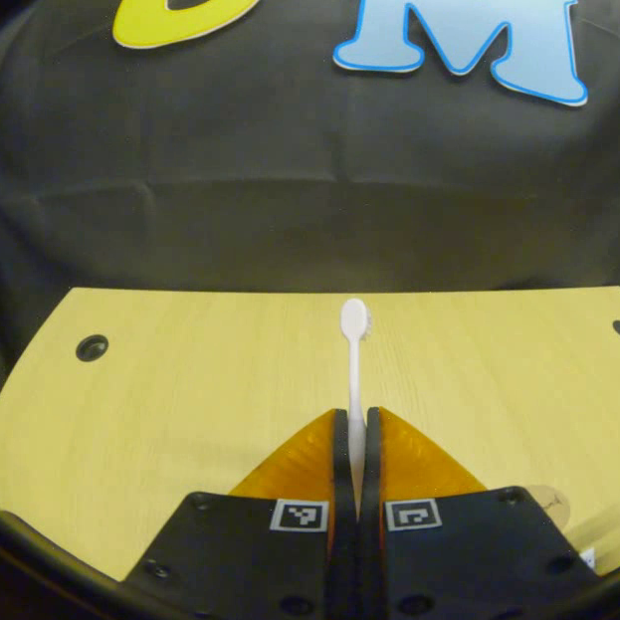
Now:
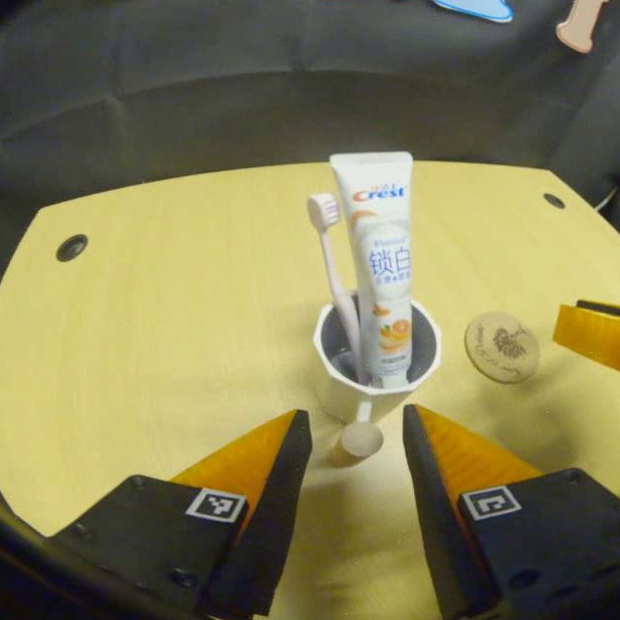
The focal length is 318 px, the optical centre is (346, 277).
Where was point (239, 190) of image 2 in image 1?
[269, 319]
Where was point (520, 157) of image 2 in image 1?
[589, 275]
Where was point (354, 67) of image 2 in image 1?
[408, 177]
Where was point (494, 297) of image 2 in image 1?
[531, 476]
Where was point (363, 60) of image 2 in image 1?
[418, 168]
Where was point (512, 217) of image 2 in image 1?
[574, 361]
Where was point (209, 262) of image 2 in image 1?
[217, 410]
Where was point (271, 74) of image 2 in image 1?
[312, 183]
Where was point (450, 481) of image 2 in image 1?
on the gripper
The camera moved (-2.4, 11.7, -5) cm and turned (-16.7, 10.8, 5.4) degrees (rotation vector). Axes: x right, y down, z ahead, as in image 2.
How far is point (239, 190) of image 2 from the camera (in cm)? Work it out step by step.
Same point in image 1: (269, 319)
Lens distortion: too large to triangulate
Depth: about 49.0 cm
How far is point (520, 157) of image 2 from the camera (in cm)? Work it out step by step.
Same point in image 1: (589, 275)
Lens distortion: too large to triangulate
Depth: about 66.2 cm
